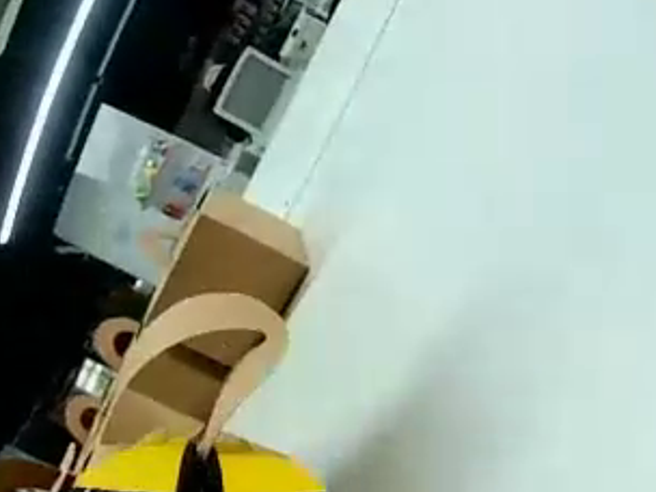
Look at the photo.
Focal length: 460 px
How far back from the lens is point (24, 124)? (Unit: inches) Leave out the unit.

118.8

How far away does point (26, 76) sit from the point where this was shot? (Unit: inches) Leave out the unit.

106.2

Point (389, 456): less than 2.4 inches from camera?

Nope.

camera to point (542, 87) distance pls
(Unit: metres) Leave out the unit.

0.145

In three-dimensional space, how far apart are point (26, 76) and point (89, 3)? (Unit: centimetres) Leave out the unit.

91.7

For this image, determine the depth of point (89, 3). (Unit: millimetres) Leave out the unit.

3060

